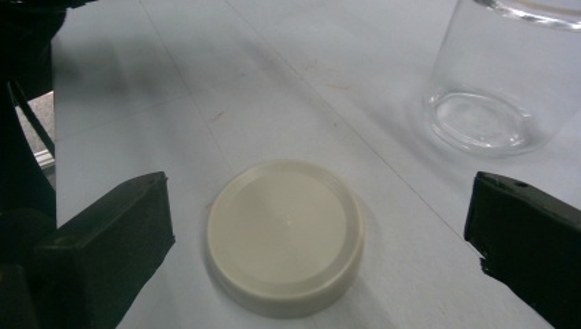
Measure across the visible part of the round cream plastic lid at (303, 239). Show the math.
True size ~ 7.9 cm
Endpoints: (206, 239), (363, 239)
Size in the image = 363 - 206 = 157 px
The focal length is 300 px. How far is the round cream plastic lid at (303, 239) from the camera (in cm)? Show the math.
Depth = focal length * true size / size in the image = 300 * 7.9 / 157 = 15.1 cm
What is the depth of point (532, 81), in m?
0.21
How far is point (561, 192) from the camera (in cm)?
18.0
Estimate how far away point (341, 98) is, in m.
0.24
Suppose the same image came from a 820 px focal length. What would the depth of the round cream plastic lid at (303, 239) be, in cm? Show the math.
Depth = focal length * true size / size in the image = 820 * 7.9 / 157 = 41.3 cm
